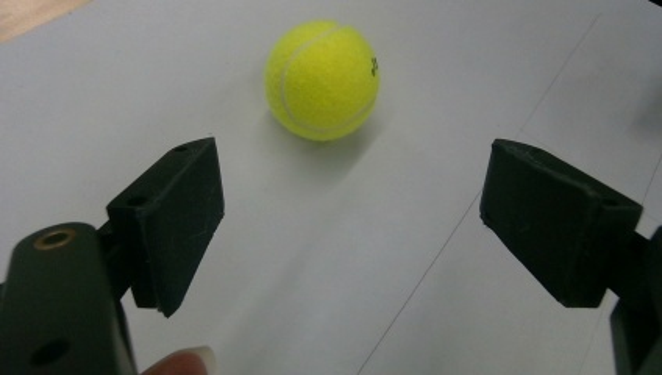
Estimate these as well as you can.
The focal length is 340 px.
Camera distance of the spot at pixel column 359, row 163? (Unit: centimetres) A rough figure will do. 21 centimetres
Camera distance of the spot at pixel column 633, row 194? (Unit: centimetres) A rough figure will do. 23 centimetres
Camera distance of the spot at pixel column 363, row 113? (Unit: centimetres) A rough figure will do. 19 centimetres
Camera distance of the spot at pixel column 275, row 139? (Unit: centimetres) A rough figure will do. 21 centimetres
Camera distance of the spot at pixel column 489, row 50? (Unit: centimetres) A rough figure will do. 28 centimetres
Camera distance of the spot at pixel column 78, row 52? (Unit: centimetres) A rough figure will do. 22 centimetres
